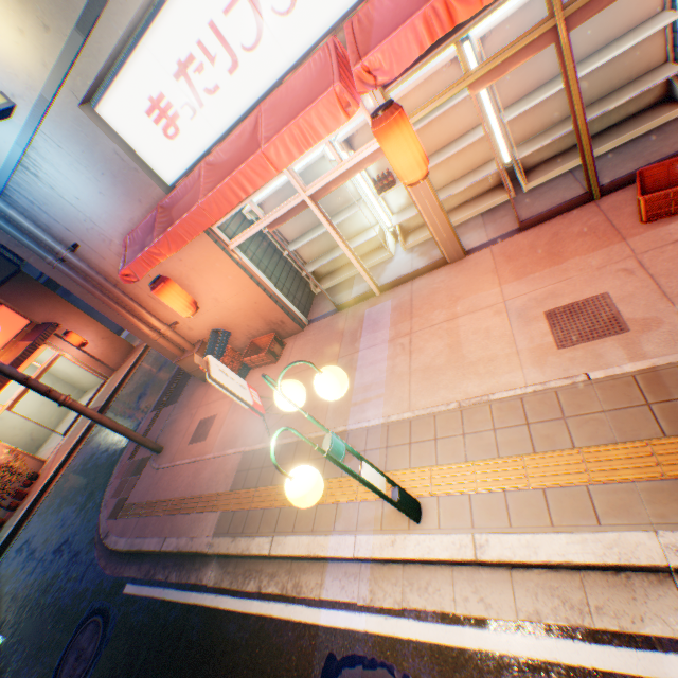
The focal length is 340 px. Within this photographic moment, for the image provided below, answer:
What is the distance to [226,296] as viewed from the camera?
7.57 m

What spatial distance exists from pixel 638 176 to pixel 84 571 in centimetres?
1233

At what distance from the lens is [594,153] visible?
5.70 metres

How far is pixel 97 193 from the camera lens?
6.18 meters

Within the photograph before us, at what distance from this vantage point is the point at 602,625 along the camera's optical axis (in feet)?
8.43

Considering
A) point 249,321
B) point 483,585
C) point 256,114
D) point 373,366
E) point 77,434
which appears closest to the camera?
point 483,585

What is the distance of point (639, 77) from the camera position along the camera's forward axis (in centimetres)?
530

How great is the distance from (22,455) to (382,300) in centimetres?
1610

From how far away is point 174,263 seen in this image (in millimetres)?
7105

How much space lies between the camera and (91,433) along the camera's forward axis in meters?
13.7

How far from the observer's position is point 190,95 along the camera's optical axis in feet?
16.4

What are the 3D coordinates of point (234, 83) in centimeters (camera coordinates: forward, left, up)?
(480, 148, 363)

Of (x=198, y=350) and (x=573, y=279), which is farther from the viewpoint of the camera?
(x=198, y=350)

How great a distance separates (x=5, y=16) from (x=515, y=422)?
26.9 ft

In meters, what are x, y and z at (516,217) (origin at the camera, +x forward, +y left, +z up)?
(5.52, -2.89, 1.98)

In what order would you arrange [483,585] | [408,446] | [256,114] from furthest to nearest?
[256,114] > [408,446] > [483,585]

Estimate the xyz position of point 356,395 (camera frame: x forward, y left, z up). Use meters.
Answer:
(5.50, -0.28, -0.92)

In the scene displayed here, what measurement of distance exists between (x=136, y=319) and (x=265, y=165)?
18.9ft

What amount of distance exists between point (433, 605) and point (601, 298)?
386 centimetres

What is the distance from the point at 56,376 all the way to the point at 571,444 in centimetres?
2245

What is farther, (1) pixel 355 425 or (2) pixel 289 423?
(2) pixel 289 423

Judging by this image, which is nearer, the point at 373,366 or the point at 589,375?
the point at 589,375

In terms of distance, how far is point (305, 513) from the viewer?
4617 mm
